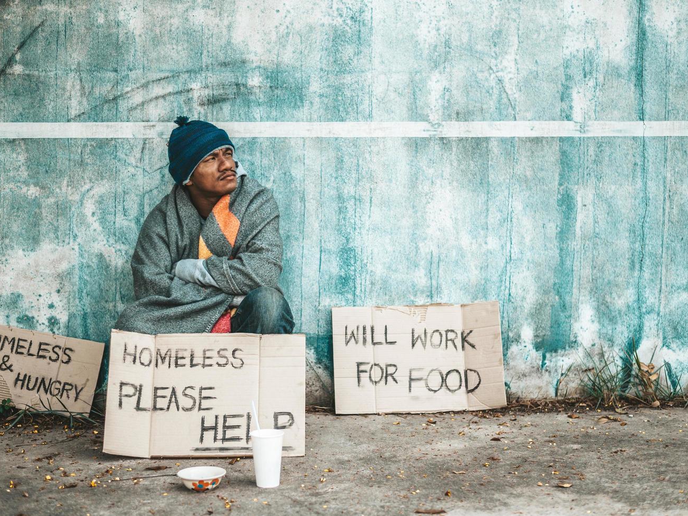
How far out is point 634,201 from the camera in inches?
138

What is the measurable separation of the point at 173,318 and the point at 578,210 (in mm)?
2088

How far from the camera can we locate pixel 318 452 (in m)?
2.73

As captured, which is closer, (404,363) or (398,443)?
(398,443)

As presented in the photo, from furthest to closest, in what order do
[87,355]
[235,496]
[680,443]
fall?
[87,355], [680,443], [235,496]

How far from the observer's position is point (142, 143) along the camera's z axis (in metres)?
3.40

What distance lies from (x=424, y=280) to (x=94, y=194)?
173 centimetres

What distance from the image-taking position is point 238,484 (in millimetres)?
2333

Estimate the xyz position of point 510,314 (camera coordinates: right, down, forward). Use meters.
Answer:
(0.86, 0.29, 3.50)

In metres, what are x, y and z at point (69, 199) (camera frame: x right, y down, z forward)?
(-1.39, -0.29, 3.41)

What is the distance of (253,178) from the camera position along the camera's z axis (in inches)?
134

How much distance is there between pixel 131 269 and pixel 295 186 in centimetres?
92

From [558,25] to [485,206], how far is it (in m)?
0.99

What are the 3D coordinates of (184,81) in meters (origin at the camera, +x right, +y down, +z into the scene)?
(-0.80, -0.89, 3.40)

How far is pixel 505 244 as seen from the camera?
3.50 m

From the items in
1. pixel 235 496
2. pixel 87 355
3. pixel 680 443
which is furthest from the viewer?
pixel 87 355

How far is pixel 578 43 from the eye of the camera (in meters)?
3.47

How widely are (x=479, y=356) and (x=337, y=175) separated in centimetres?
116

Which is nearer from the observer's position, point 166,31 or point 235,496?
point 235,496

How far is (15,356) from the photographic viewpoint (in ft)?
10.8

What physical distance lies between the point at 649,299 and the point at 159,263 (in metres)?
2.47

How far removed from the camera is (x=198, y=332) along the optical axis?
292 cm

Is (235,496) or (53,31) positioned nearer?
(235,496)
